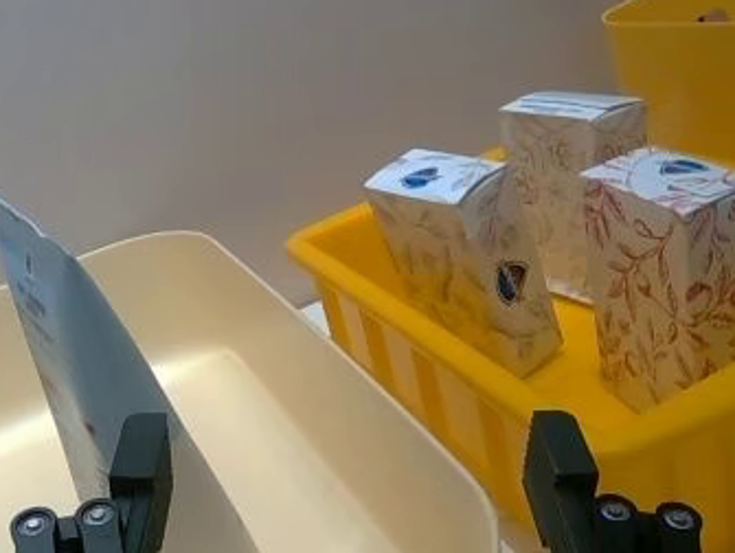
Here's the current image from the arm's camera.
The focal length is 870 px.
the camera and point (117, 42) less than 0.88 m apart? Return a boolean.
True
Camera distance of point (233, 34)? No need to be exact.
Roughly 0.46 m
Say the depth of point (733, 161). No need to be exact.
Roughly 0.47 m
